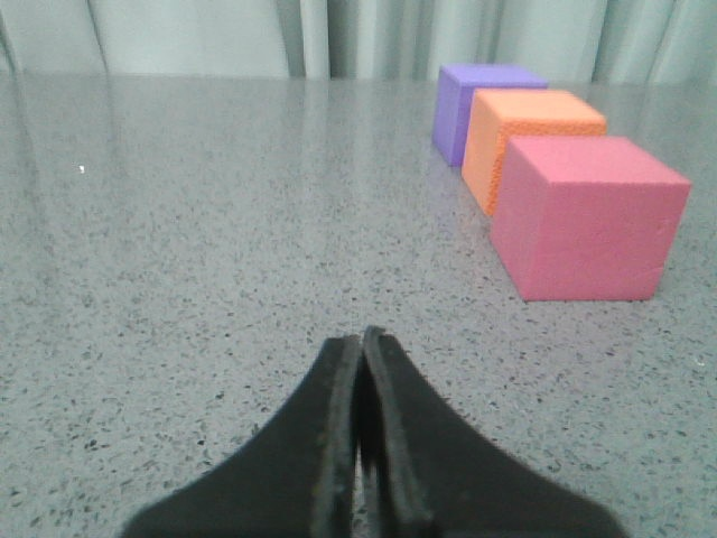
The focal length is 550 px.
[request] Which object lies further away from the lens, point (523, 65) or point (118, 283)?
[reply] point (523, 65)
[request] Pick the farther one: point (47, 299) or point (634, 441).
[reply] point (47, 299)
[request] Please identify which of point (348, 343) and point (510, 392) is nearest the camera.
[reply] point (348, 343)
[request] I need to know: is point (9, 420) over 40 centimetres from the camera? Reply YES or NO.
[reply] NO
